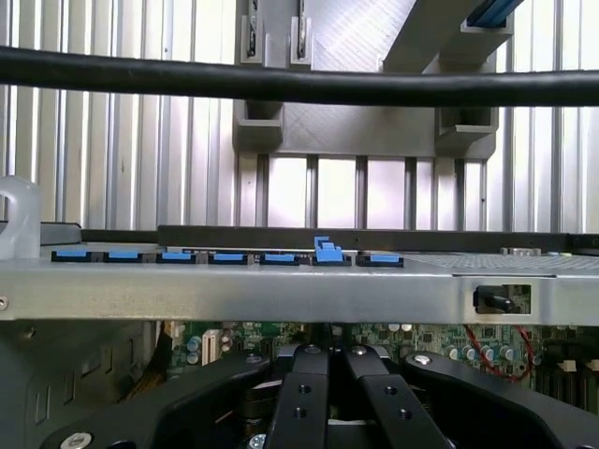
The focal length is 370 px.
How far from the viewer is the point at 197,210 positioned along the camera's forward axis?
289 millimetres

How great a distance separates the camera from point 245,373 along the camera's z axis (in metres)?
0.101

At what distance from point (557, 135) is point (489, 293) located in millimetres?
252

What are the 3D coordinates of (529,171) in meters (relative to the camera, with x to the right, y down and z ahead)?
(0.188, -0.047, 0.298)

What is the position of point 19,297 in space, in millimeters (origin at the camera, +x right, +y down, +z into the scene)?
(-91, 22, 118)

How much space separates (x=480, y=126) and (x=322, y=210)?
12.7 centimetres

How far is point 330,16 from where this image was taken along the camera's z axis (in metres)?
0.287

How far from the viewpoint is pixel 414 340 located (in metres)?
0.273

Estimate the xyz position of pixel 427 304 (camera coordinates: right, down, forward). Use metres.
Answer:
(0.042, 0.025, 0.121)

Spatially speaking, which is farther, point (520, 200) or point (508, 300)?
point (520, 200)

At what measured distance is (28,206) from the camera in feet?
0.502

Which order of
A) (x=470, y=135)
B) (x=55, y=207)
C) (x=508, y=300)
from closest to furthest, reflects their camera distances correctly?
(x=508, y=300)
(x=470, y=135)
(x=55, y=207)

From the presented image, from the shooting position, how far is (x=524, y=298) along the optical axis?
12.3 cm

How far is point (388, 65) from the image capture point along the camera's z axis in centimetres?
28.0

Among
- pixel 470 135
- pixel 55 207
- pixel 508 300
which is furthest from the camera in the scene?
pixel 55 207

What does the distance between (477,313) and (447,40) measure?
19.4 centimetres

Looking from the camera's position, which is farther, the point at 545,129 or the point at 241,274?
the point at 545,129

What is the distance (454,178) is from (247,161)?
16.7 centimetres

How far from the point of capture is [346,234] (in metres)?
0.277

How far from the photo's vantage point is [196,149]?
290 millimetres

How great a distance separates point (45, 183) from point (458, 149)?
32.4cm

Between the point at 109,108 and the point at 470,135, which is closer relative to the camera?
the point at 470,135

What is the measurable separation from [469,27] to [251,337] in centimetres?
26.6
